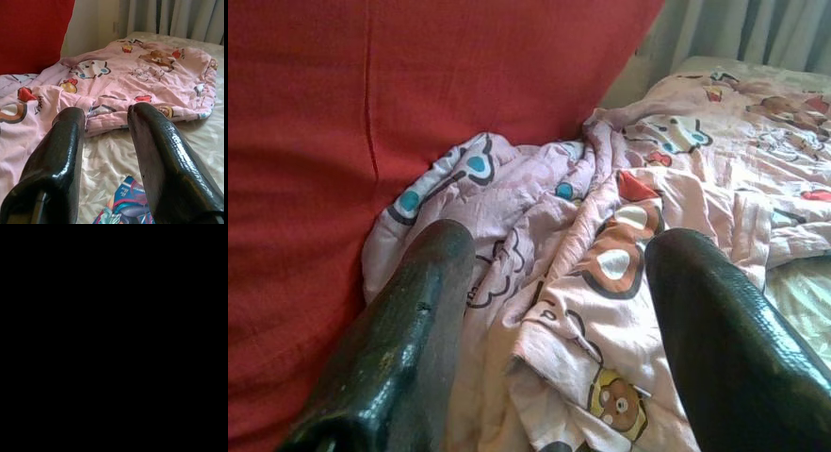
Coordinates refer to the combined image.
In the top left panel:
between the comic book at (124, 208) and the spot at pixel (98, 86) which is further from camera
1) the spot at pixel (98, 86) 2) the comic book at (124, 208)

1

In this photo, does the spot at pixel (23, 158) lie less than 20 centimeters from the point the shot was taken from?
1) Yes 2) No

2

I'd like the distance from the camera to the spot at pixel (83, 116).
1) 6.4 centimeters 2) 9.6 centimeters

2

